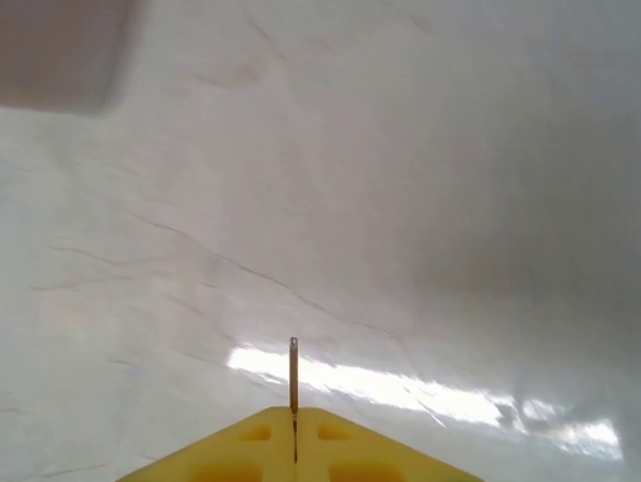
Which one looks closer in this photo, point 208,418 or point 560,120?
point 560,120

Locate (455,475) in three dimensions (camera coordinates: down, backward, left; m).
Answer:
(0.032, -0.067, -0.018)

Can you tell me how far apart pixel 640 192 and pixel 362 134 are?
0.217ft

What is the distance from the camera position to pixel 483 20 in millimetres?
120

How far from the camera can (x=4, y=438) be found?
0.747ft

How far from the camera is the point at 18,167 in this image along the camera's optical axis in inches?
7.70

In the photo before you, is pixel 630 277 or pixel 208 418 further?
pixel 208 418

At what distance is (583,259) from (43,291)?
198mm

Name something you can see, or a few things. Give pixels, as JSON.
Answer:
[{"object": "thin key", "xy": [293, 376]}]

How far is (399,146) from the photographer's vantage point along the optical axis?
0.433 feet

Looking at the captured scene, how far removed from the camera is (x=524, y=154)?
12.0 centimetres

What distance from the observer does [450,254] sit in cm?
13.0

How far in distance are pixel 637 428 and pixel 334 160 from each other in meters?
0.100

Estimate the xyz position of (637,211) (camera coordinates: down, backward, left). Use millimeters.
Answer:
(-6, -113, -70)

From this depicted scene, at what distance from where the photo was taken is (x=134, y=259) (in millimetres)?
176

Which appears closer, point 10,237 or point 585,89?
point 585,89

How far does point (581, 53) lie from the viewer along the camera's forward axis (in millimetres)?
113

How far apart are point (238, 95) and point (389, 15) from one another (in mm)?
50
